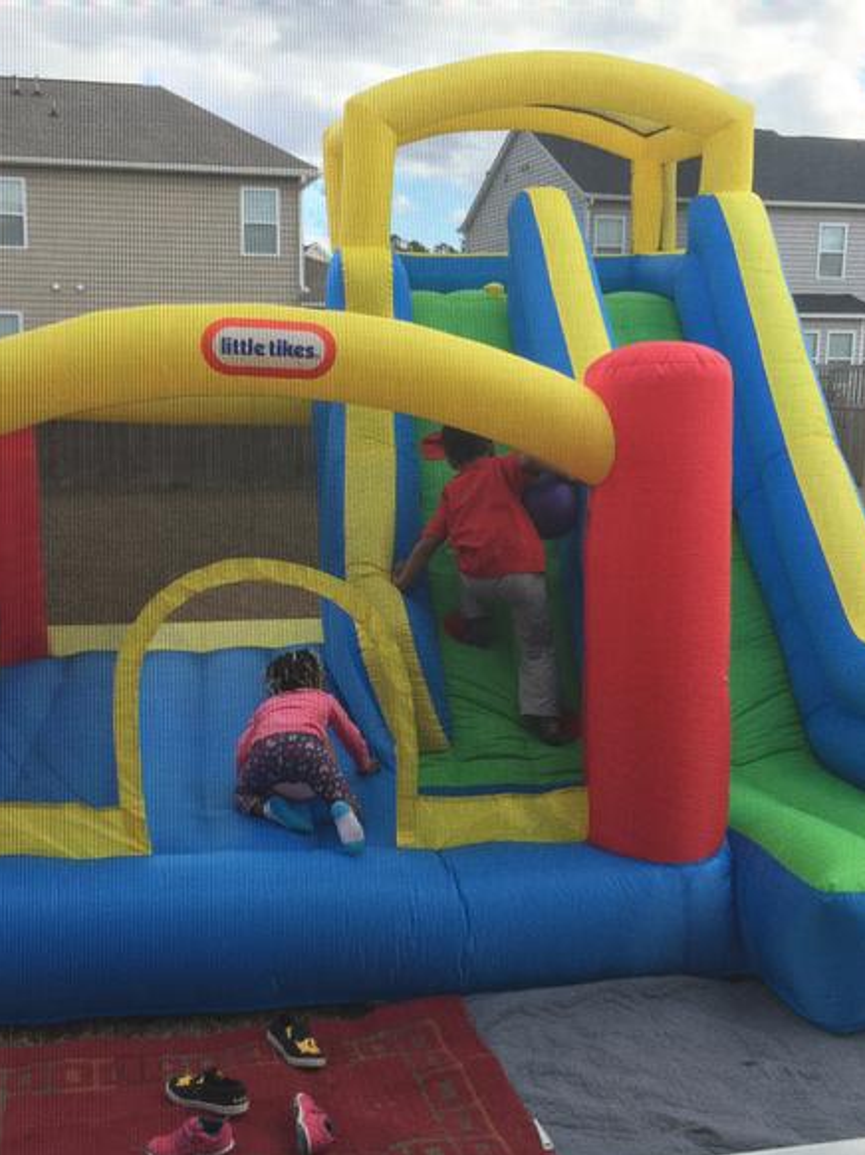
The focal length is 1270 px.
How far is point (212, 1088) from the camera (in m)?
2.580
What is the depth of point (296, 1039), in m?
2.854
